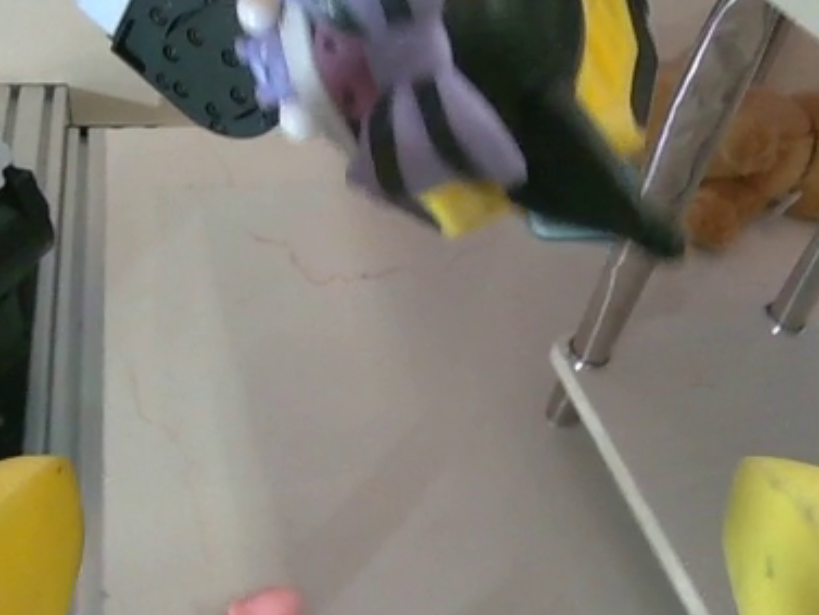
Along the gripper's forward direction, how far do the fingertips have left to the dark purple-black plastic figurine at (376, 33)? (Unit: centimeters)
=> 1.2 cm
